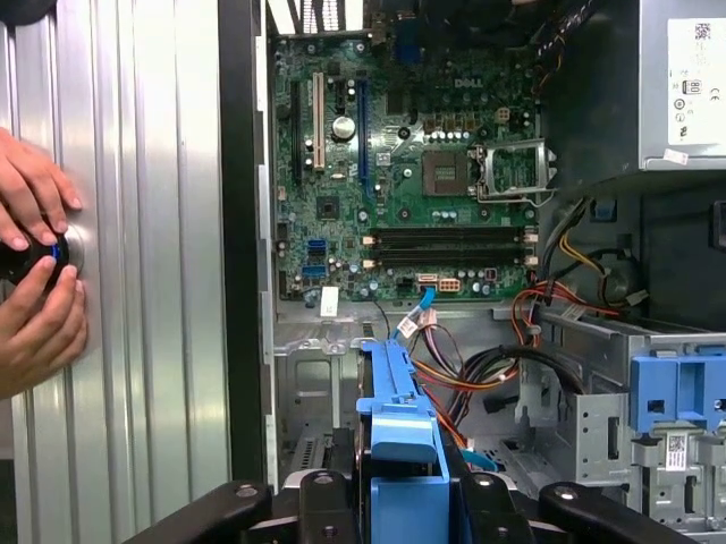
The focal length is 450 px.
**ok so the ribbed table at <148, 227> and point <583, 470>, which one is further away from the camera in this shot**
the ribbed table at <148, 227>

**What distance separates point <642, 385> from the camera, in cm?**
about 27.3 cm

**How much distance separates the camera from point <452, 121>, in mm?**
about 408 mm

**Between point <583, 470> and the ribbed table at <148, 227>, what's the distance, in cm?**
about 41.6 cm

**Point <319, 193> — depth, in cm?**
about 41.5 cm

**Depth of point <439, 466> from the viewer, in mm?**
about 119 mm

